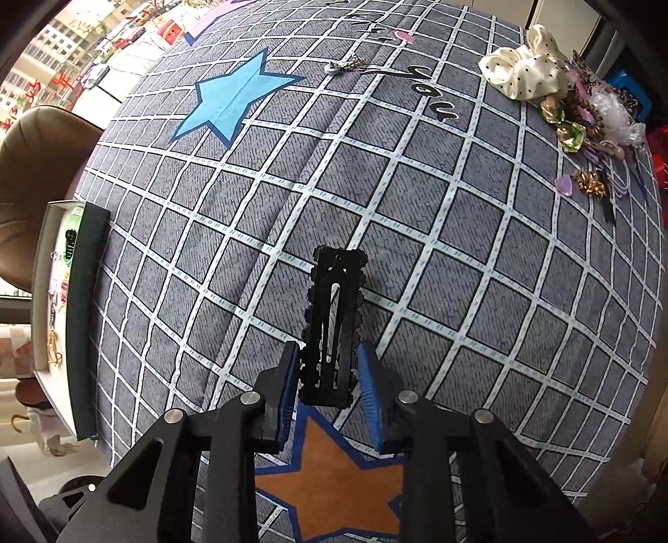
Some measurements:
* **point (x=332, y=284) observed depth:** 12 centimetres
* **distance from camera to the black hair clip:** 13 centimetres
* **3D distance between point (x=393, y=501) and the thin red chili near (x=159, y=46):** not in this picture
